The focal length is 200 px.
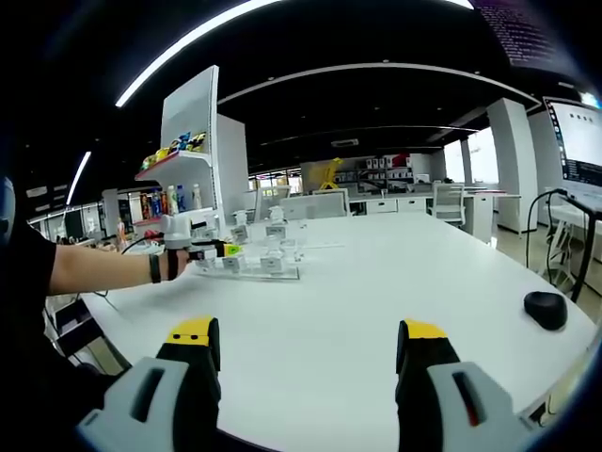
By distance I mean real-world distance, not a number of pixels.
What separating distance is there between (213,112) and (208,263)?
1246 mm

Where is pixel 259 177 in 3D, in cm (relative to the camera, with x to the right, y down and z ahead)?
(-148.1, -149.6, 573.1)

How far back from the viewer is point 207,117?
1.152 m

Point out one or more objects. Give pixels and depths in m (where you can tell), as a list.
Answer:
- rack (256, 266): 0.446 m
- white round table (376, 292): 0.331 m
- black mouse (546, 309)

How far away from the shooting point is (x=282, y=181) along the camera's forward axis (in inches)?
221.55

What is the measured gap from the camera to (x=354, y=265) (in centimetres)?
47.1

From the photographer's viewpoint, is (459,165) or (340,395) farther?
(459,165)

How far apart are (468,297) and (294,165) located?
5.700 m

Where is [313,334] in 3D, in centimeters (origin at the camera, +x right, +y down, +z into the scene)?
(0.7, 14.7, 24.4)

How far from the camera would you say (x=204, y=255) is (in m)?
0.387

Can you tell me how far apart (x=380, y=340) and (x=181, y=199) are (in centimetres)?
154.9

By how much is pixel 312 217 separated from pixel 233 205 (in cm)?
240.7

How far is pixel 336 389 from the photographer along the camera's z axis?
5.83 inches

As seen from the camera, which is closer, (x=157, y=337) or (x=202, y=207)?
(x=157, y=337)

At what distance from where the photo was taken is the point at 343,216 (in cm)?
130.6

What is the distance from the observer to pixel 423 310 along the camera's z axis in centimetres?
24.7

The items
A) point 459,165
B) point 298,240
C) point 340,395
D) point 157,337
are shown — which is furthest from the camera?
point 459,165

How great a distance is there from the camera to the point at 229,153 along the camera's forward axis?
3.277 m
